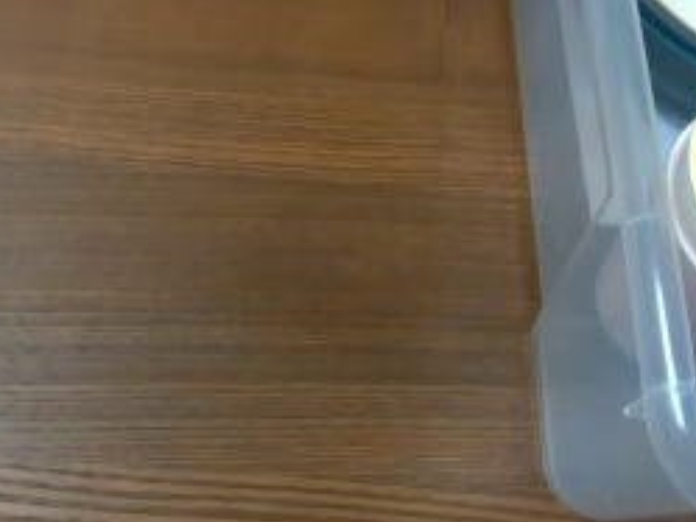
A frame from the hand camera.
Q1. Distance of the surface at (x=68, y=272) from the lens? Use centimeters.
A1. 34 centimeters.

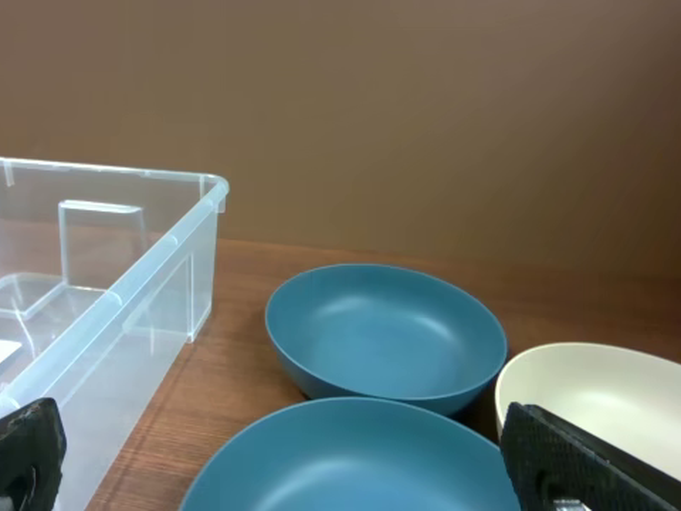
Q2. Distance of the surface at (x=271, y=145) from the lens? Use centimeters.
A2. 58 centimeters.

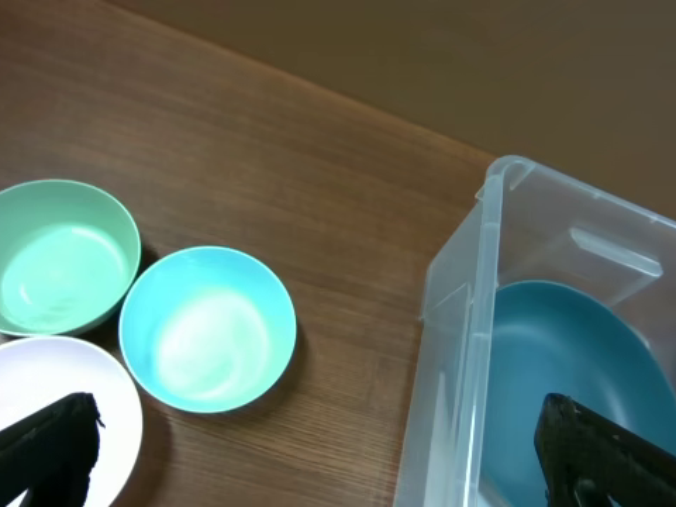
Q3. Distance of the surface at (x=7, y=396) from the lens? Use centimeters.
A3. 29 centimeters.

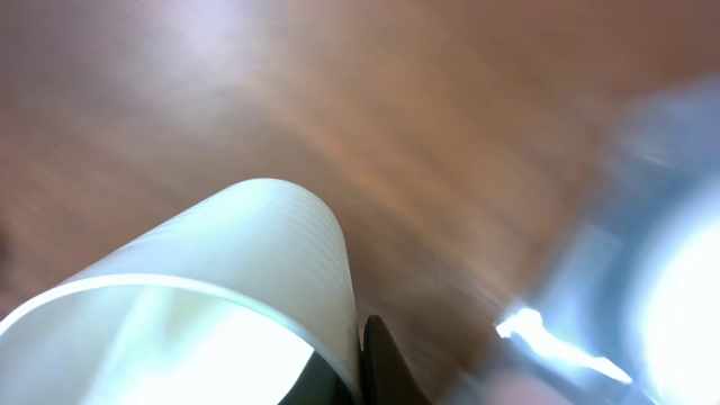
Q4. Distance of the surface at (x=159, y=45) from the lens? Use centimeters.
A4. 21 centimeters.

